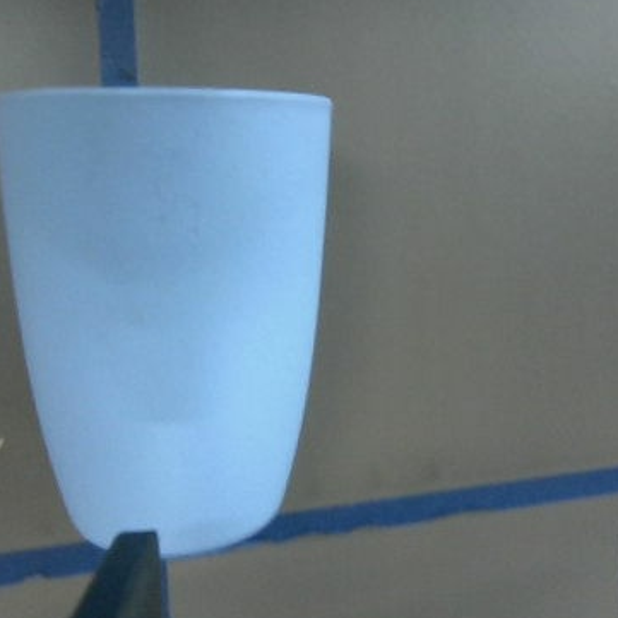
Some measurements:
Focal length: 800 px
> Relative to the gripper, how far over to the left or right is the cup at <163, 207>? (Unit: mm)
46 mm left to line up with the cup at <163, 207>.
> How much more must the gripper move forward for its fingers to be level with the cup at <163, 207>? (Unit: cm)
Roughly 0.9 cm.
